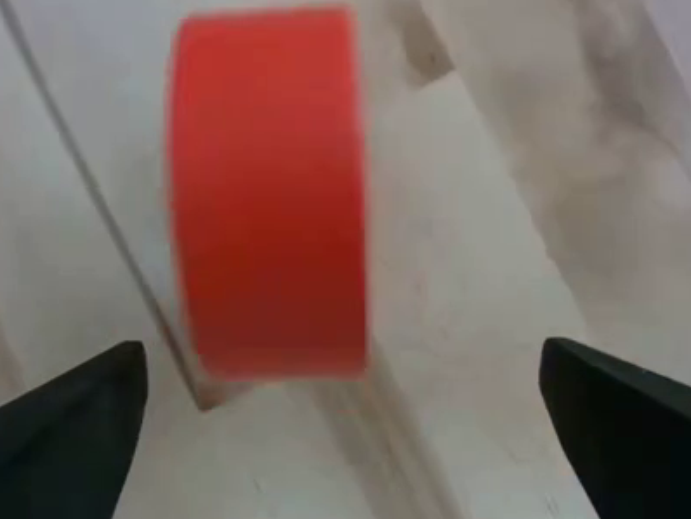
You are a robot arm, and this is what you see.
> Estimate the distance between the camera and the red tape roll @ (271, 191). Answer in centimeters.
8.9 cm.
> Should the end effector go left or right so it's aligned with the red tape roll @ (271, 191)?
Left.
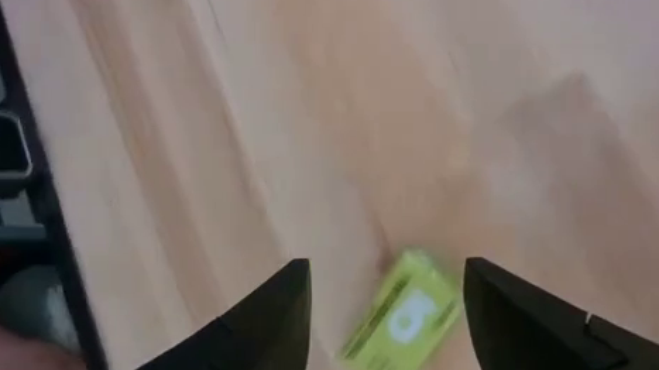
> Estimate the distance between the camera and the stapler @ (400, 324). Answer in centimeters.
16.5 cm.
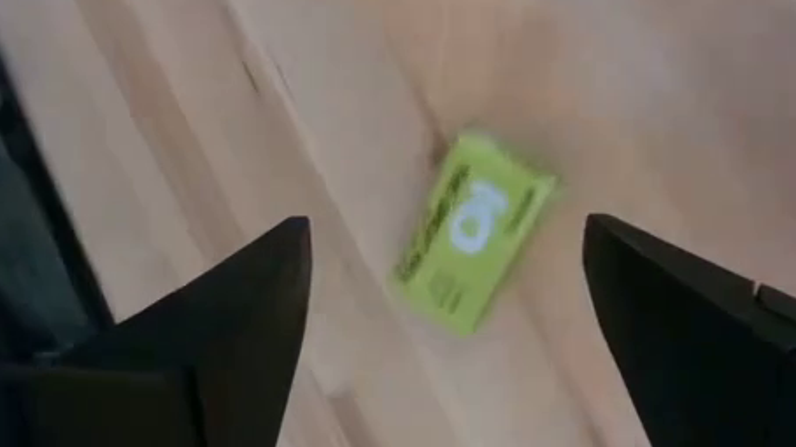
> Estimate the distance between the camera and the small green box @ (474, 230). Answer in centimeters.
15.2 cm.
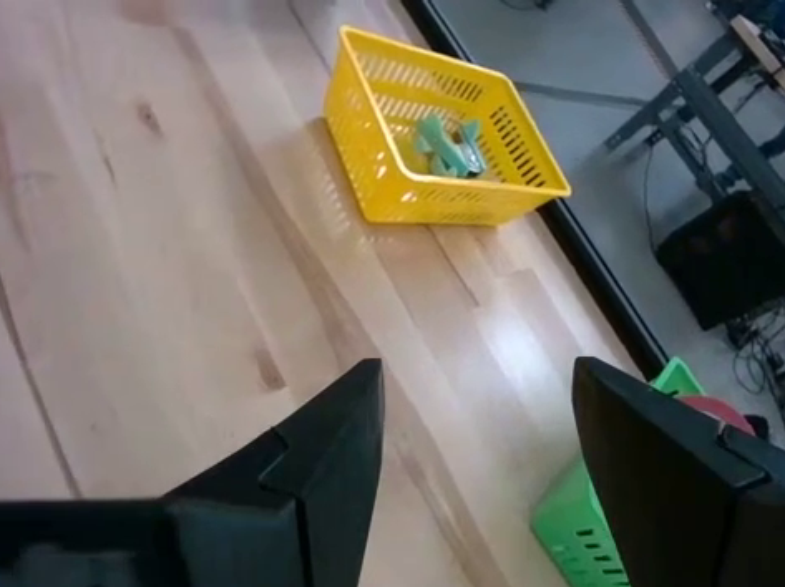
> Estimate the distance between the camera and the yellow basket @ (442, 150). Answer in centimeters.
37.5 cm.
